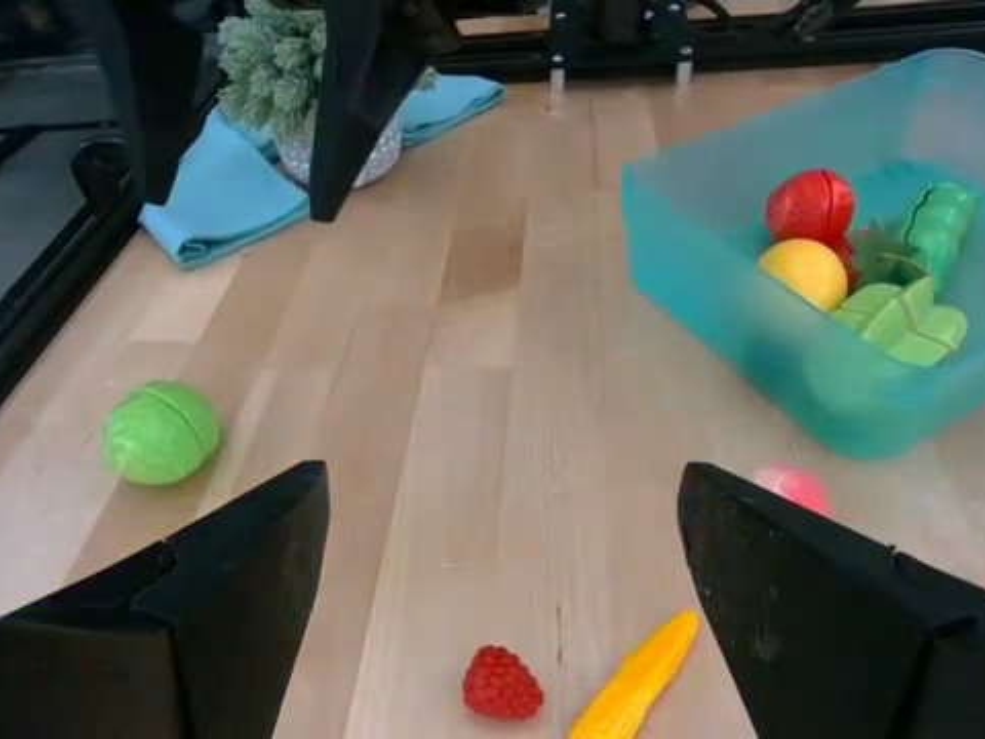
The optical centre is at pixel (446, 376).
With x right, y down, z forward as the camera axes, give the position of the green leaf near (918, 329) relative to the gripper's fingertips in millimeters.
[196, -40, 179]
